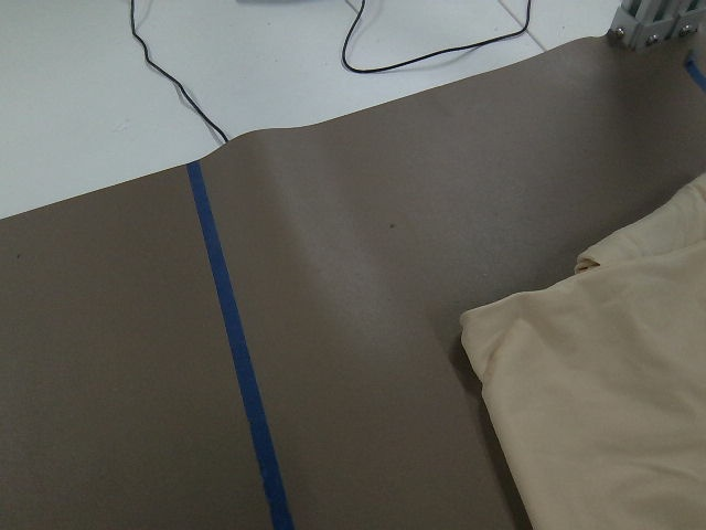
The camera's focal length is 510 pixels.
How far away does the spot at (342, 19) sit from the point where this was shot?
Measured from the camera, the spot at (342, 19) is 0.656 m away.

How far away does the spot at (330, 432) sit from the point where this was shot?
Measured from the camera, the spot at (330, 432) is 0.283 m away.

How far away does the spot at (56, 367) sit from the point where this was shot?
Measured from the camera, the spot at (56, 367) is 0.316 m away.

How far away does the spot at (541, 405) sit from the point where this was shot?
Measured from the camera, the spot at (541, 405) is 0.282 m away.

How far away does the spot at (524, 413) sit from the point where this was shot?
Measured from the camera, the spot at (524, 413) is 0.281 m away.

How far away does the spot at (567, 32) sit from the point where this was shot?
Measured from the camera, the spot at (567, 32) is 0.614 m away.

